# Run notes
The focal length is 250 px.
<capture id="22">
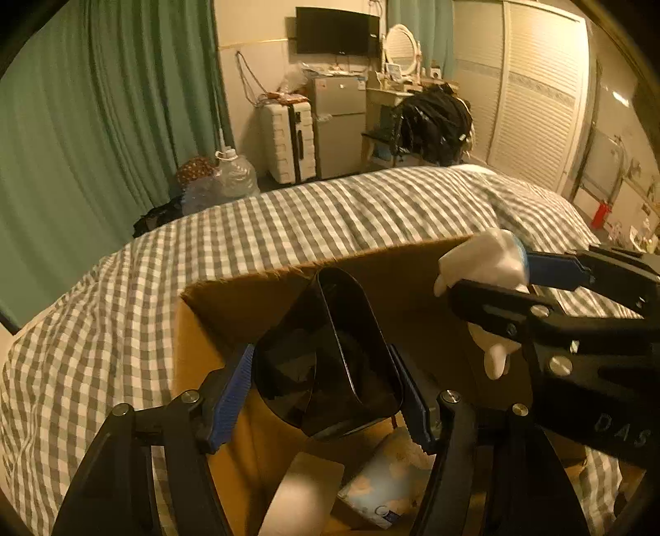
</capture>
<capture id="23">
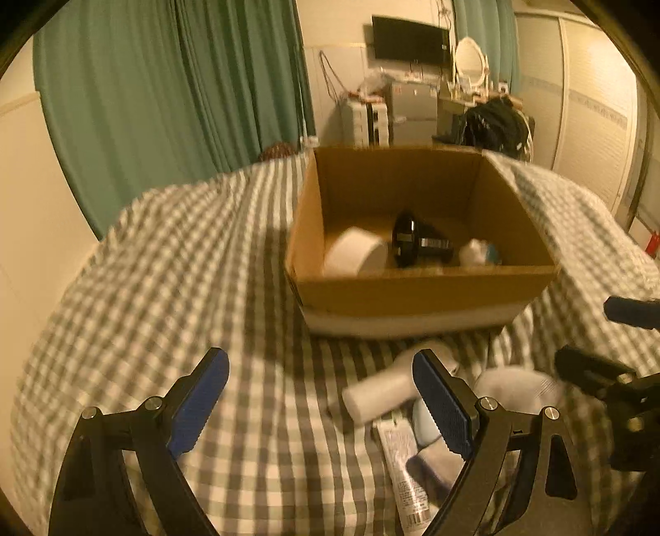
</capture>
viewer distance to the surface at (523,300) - 0.17 meters
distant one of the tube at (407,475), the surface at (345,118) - the surface at (345,118)
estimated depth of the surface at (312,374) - 0.21 meters
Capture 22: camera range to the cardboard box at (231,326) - 0.16 meters
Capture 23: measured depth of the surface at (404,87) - 1.35 meters
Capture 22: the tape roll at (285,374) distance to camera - 0.10 meters
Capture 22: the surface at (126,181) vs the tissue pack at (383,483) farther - the surface at (126,181)
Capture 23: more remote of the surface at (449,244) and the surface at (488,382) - the surface at (449,244)
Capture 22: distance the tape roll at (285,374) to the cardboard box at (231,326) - 0.07 meters
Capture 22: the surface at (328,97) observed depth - 1.36 meters
